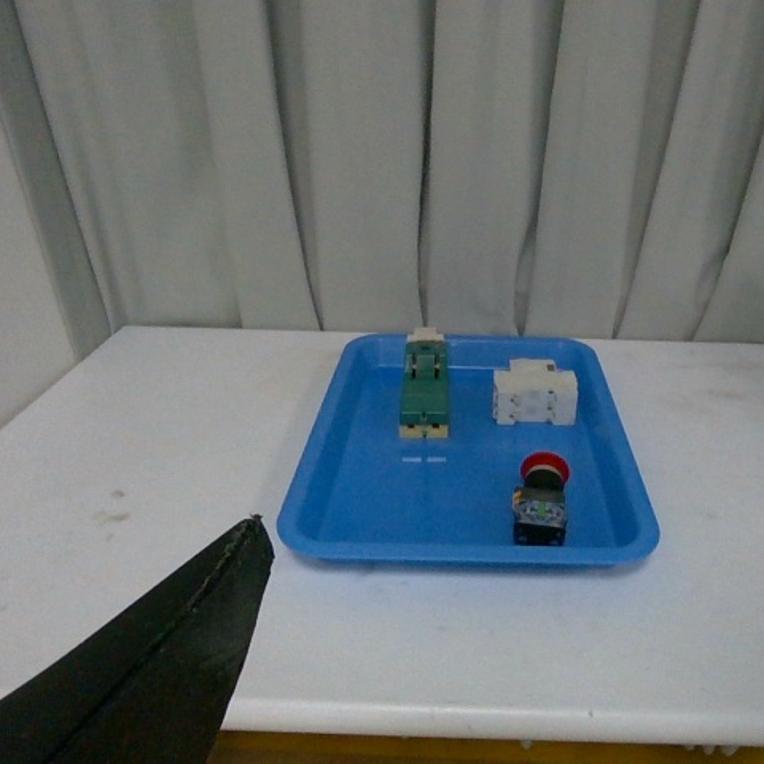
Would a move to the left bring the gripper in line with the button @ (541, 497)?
No
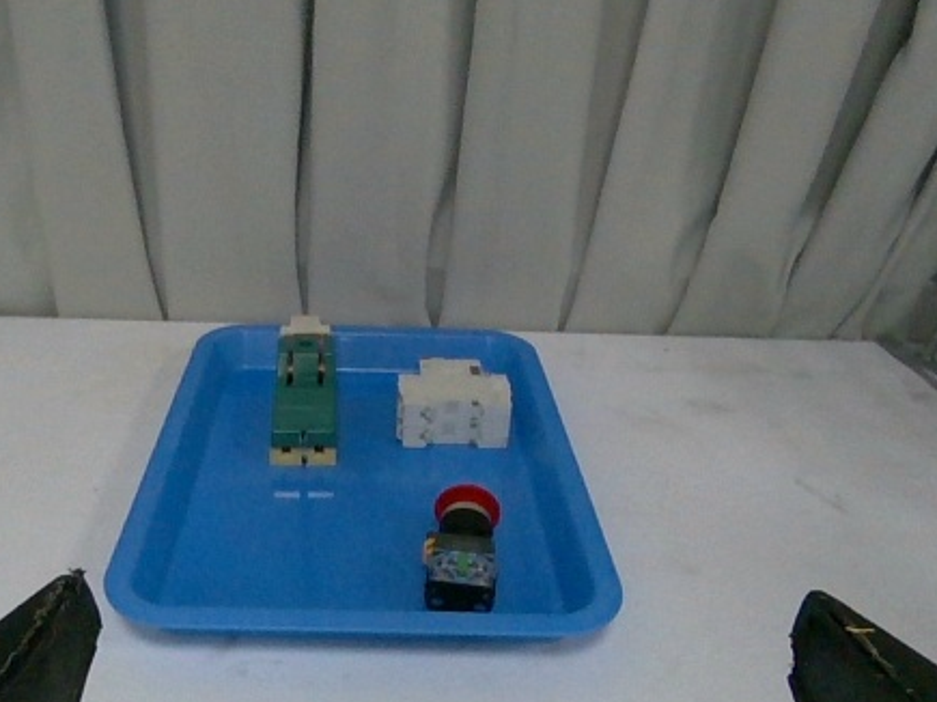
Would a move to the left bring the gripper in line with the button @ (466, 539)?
No
